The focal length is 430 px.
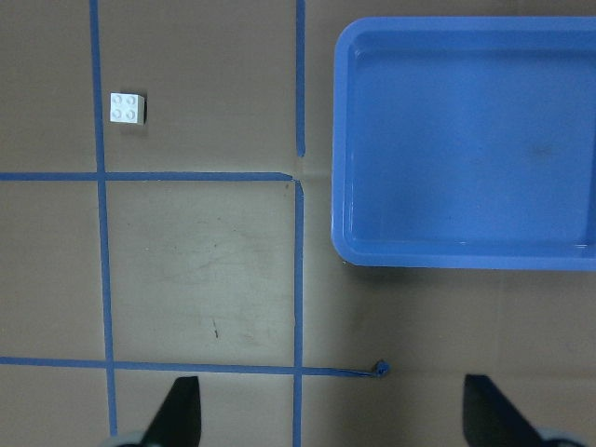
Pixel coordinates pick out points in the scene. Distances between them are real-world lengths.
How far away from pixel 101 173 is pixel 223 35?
0.220m

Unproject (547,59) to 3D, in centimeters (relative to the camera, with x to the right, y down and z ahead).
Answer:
(27.1, -18.1, 47.4)

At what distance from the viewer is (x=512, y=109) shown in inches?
18.99

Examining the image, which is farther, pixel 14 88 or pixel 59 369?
pixel 59 369

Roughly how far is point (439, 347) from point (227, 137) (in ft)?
1.173

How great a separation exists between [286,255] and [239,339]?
121 mm

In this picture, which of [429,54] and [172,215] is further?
[172,215]

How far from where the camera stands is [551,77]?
476 mm

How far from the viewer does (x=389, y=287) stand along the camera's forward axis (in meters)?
0.516

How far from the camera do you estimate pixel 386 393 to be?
531 mm

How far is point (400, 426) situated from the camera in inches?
21.09

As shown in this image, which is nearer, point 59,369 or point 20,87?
point 20,87

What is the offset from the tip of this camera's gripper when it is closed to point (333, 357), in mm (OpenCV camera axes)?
(27, 107, 370)

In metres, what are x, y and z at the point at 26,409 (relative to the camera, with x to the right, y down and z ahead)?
(-0.363, 0.246, 0.564)

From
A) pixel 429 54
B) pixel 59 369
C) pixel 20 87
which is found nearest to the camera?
pixel 429 54

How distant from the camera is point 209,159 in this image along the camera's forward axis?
512 mm

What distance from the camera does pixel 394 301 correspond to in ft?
1.697

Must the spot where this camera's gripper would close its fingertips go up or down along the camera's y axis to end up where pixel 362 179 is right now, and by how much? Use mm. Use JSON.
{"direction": "up", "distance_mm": 109}

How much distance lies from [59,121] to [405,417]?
0.557 m

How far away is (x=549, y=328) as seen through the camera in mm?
510

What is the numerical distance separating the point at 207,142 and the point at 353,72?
7.37 inches

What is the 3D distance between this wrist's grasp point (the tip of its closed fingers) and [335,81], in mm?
366

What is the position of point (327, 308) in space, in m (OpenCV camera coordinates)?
(0.031, 0.104, 0.523)

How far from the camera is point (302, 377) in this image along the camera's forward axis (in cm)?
53.6

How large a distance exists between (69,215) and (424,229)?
43.1 centimetres

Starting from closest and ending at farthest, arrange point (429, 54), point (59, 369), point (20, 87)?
point (429, 54), point (20, 87), point (59, 369)

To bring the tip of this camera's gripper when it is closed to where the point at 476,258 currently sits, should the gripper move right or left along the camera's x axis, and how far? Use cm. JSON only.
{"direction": "right", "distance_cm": 18.1}
